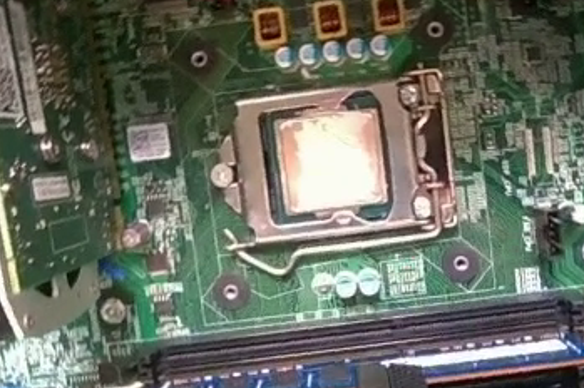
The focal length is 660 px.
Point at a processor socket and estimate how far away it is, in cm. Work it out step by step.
Location: (340, 168)
Edge pixels: (222, 194), (450, 156)
Apparent size = sqrt((450 - 222)^2 + (194 - 156)^2) = 231 px
Physical size ≈ 7.3 cm
Distance = focal length * physical size / apparent size = 660 * 7.3 / 231 = 20.9 cm
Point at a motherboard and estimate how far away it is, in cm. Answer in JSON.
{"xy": [246, 61], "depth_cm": 20.9}
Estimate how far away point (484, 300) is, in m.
0.215
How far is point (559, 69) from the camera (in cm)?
21.0
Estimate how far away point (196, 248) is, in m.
0.214
